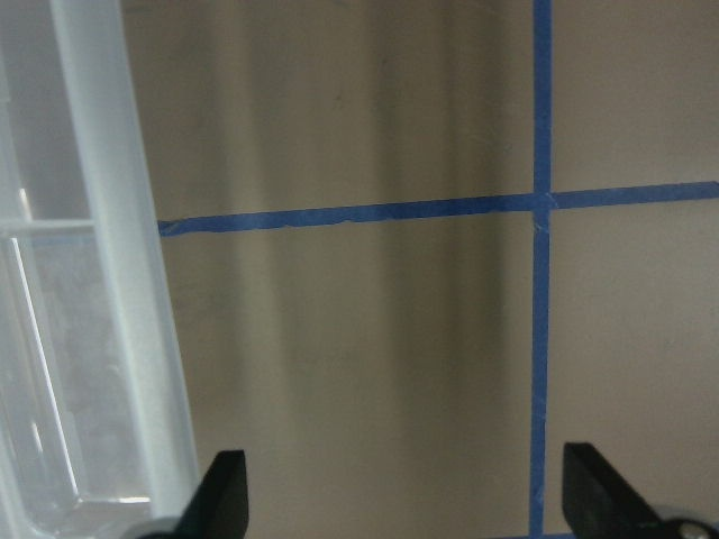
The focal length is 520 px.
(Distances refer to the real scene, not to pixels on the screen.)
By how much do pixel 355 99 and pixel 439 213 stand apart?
0.267ft

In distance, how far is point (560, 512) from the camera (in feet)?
1.19

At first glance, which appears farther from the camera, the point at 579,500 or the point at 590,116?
the point at 590,116

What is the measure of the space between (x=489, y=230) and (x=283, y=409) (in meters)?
0.17

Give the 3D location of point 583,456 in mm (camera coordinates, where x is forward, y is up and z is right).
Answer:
(134, -48, 57)

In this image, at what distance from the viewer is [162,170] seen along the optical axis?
0.30 metres

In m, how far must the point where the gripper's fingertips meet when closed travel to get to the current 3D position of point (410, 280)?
0.17

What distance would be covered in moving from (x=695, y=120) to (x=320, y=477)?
32.0 cm

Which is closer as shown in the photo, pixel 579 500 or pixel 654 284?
pixel 579 500

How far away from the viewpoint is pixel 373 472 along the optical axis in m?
0.35

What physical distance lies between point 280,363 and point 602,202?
0.22m

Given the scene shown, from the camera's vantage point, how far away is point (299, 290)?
32.1 cm

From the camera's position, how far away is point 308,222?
31.0 centimetres

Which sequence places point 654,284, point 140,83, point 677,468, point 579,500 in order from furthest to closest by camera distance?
point 677,468
point 654,284
point 140,83
point 579,500

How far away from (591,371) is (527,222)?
0.11 m

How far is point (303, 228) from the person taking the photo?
311 mm

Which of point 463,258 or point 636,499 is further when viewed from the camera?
point 463,258

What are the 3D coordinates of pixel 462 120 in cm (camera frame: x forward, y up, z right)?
(29.6, 8.4, 5.7)

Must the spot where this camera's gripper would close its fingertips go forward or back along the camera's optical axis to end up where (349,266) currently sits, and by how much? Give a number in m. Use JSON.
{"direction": "forward", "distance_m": 0.157}

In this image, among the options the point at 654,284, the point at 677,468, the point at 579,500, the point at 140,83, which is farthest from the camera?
the point at 677,468

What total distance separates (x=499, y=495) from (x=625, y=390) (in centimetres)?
11.0

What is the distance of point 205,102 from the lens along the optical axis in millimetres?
293

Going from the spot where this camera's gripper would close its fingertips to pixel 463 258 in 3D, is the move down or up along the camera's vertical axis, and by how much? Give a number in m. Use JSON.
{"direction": "up", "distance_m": 0.064}

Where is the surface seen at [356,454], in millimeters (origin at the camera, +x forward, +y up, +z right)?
(351, -124, -3)

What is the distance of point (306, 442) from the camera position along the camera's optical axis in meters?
0.35

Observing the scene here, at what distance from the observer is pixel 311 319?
326mm

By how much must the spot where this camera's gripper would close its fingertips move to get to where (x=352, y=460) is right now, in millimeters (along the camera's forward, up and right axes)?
(192, -71, -18)
